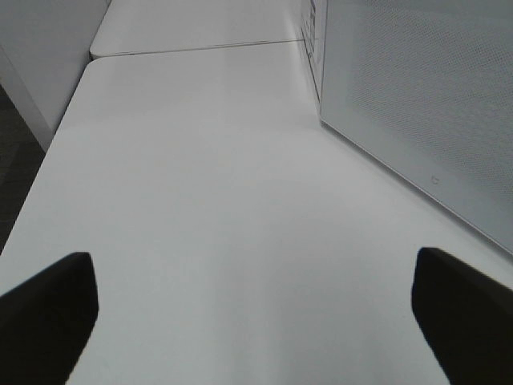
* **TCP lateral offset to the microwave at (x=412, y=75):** Right: 5.8 inches
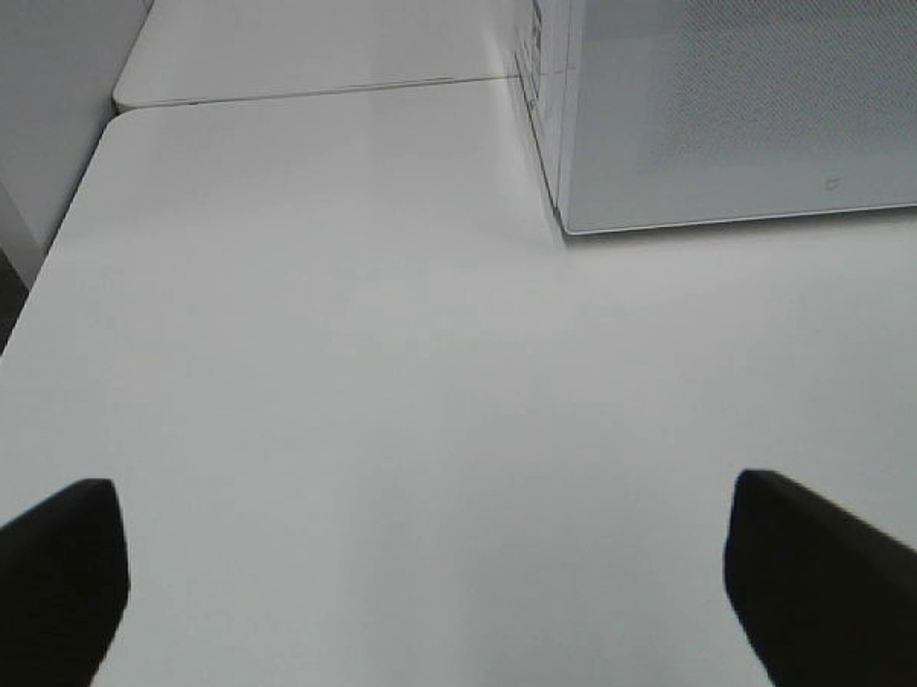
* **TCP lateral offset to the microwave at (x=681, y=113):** Right: 6.0 inches
